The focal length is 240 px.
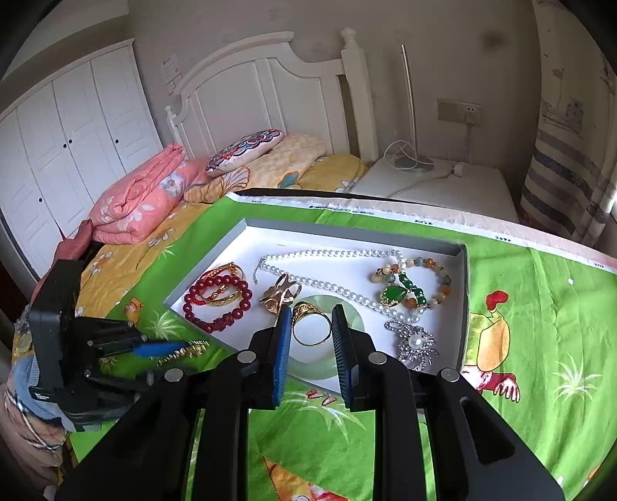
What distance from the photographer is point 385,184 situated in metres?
0.688

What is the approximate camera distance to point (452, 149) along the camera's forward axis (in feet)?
2.410

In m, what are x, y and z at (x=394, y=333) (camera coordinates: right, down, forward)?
(0.071, 0.067, 0.186)

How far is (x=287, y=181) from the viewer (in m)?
0.830

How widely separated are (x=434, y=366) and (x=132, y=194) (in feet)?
3.746

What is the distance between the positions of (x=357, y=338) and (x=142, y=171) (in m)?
1.212

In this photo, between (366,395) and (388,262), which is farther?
(388,262)

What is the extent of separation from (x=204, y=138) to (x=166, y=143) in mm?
689

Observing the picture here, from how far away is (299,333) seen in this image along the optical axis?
208mm

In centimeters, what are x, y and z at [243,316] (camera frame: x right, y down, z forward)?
(-6.9, 6.4, 23.4)

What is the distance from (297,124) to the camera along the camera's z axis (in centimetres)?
98.8

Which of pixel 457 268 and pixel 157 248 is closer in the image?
pixel 457 268

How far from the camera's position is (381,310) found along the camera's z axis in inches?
8.00

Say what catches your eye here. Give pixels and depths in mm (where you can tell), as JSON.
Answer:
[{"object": "silver brooch", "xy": [415, 342], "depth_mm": 162}, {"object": "white nightstand", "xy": [443, 185], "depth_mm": 630}, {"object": "pearl necklace", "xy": [328, 285]}, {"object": "pink quilt", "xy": [142, 200], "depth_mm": 837}, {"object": "gold ring", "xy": [308, 321]}, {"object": "red bead bracelet", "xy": [216, 292]}]

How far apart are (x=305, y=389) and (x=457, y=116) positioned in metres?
0.946

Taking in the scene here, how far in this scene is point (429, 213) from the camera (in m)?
0.302

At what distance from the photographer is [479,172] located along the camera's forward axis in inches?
25.80

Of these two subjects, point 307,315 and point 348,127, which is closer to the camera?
point 307,315
